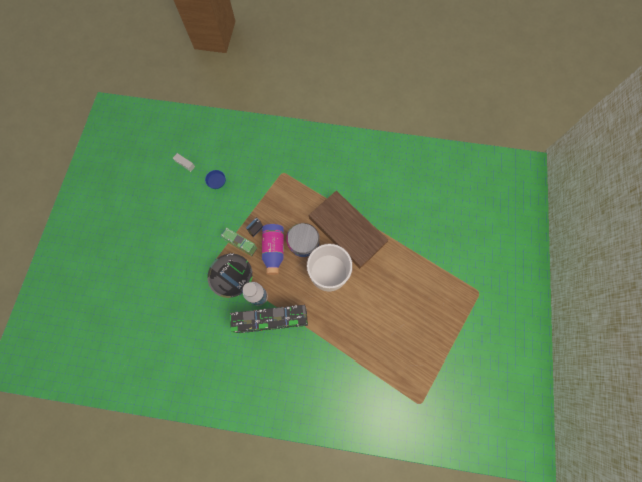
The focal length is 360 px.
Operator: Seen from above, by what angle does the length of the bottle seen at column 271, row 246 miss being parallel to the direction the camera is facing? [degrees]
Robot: 2
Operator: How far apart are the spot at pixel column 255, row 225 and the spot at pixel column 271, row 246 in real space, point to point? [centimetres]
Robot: 7.0
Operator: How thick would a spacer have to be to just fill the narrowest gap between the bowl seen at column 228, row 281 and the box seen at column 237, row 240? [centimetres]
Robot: 1.6
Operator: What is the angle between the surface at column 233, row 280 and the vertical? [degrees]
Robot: 88
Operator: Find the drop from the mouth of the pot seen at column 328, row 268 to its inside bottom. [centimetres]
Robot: 7.8
